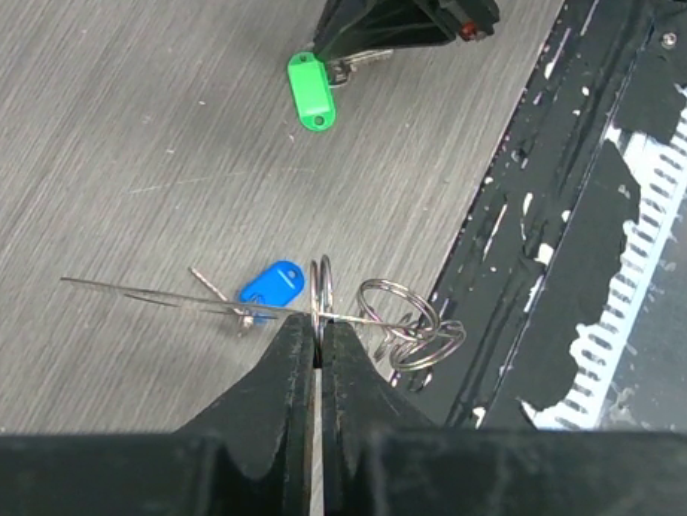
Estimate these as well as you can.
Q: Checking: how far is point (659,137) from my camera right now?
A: About 431 millimeters.
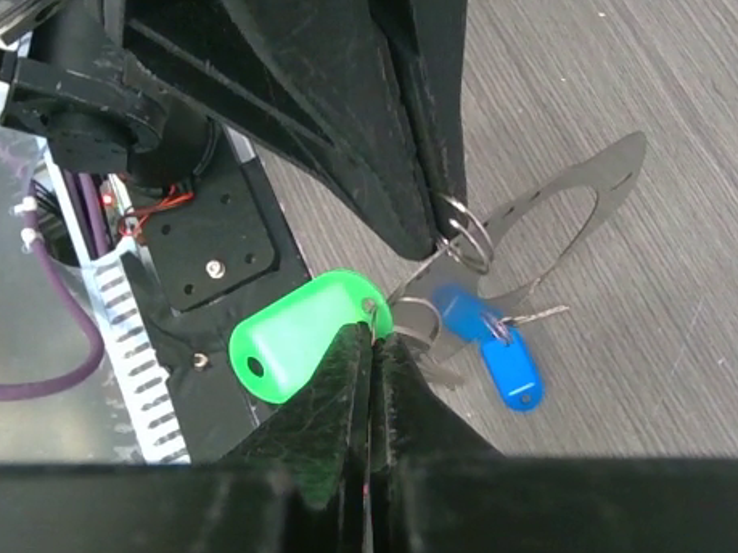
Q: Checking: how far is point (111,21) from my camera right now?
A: About 124 millimeters.
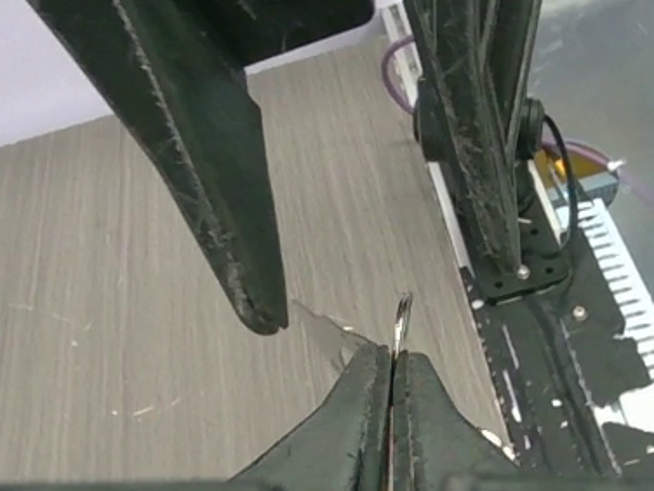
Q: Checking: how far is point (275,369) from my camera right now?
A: About 586 millimeters.
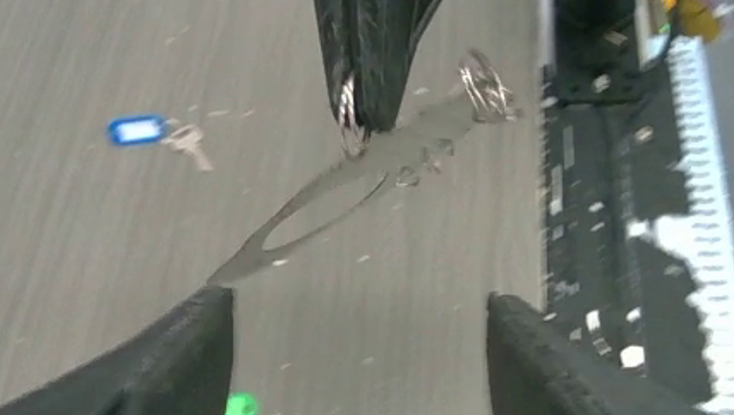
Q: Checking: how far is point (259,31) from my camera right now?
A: About 672 millimeters.
